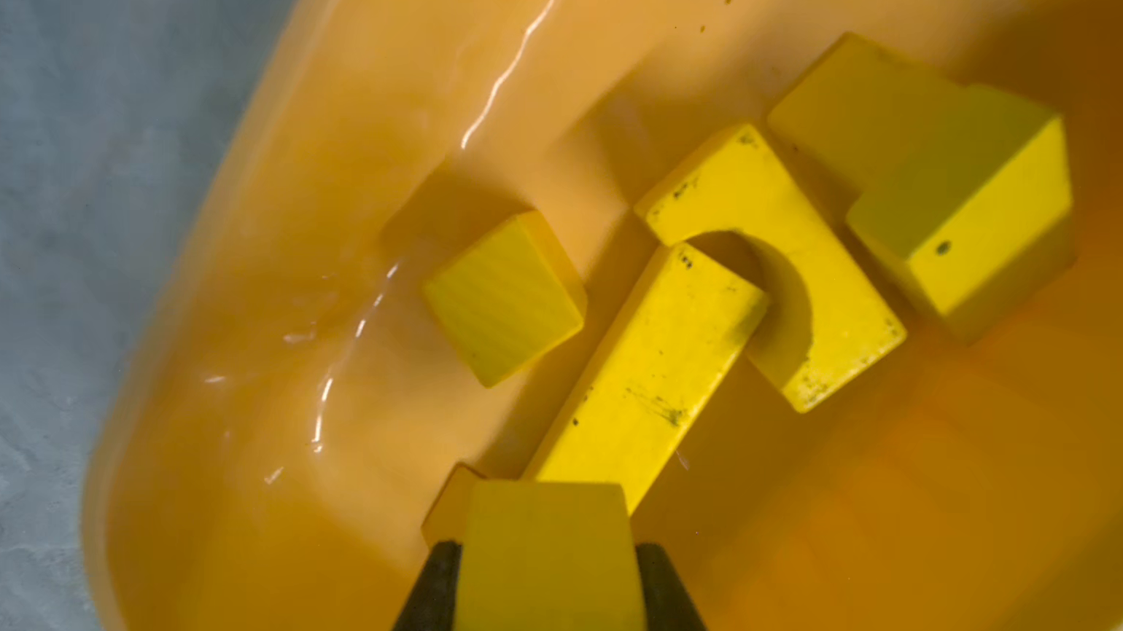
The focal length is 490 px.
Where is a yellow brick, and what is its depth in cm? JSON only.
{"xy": [970, 221], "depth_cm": 9.6}
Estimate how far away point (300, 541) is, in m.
0.147
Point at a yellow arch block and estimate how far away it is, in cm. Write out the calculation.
Pixel: (827, 291)
Endpoints: (688, 159), (854, 376)
Apparent size = sqrt((854 - 688)^2 + (376 - 159)^2) = 273 px
Actual size: about 6.1 cm
Depth = focal length * actual size / apparent size = 490 * 6.1 / 273 = 10.9 cm
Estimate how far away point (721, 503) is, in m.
0.151
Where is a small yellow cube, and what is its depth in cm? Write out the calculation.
Pixel: (504, 297)
Endpoints: (472, 243), (545, 353)
Apparent size = sqrt((545 - 472)^2 + (353 - 243)^2) = 132 px
Actual size: about 3.0 cm
Depth = focal length * actual size / apparent size = 490 * 3.0 / 132 = 11.1 cm
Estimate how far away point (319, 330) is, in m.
0.140
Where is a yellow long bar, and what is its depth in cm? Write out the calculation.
Pixel: (653, 382)
Endpoints: (595, 354), (697, 415)
Apparent size = sqrt((697 - 595)^2 + (415 - 354)^2) = 119 px
Actual size: about 3.0 cm
Depth = focal length * actual size / apparent size = 490 * 3.0 / 119 = 12.4 cm
